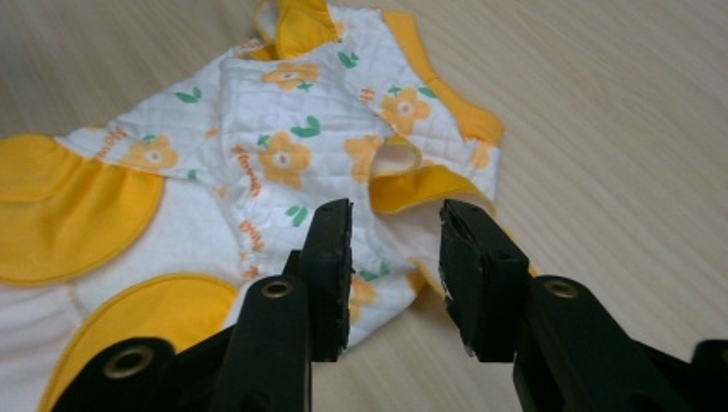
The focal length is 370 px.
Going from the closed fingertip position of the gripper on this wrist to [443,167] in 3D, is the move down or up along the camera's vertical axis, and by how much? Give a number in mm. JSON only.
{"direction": "up", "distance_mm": 26}

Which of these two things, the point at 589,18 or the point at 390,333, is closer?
the point at 390,333

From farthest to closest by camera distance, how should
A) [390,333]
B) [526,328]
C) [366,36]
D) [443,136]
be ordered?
[366,36]
[443,136]
[390,333]
[526,328]

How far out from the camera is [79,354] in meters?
0.167

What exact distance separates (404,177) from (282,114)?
0.069 metres

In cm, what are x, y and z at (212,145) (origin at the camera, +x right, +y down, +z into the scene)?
(-8.8, -3.5, 21.6)

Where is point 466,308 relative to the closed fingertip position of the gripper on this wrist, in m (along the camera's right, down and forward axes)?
(0.013, 0.015, -0.033)

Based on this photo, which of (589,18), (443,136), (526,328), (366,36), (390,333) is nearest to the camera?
(526,328)

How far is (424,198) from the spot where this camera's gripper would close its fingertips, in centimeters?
6.8

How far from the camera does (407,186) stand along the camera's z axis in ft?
0.627

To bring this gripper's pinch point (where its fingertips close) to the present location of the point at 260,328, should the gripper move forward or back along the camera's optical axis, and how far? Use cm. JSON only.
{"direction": "back", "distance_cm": 5.3}

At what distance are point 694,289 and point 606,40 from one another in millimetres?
176

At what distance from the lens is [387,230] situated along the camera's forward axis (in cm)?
18.5

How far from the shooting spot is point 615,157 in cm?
22.8

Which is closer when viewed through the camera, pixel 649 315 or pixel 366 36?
pixel 649 315

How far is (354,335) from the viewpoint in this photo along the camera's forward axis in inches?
6.87

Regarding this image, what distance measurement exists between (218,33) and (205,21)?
16 mm

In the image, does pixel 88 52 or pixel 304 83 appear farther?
pixel 88 52

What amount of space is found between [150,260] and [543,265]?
0.209m

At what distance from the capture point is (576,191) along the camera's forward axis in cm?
21.8

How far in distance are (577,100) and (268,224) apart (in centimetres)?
21.2

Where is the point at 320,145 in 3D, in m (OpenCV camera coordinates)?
(-0.020, -0.028, 0.175)

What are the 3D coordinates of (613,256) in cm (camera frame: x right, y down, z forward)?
(13.8, 2.8, 20.4)

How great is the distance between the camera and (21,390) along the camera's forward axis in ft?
0.559

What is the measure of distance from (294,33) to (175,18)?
11.1 centimetres

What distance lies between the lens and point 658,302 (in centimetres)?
19.5

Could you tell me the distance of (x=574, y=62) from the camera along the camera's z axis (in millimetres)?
256
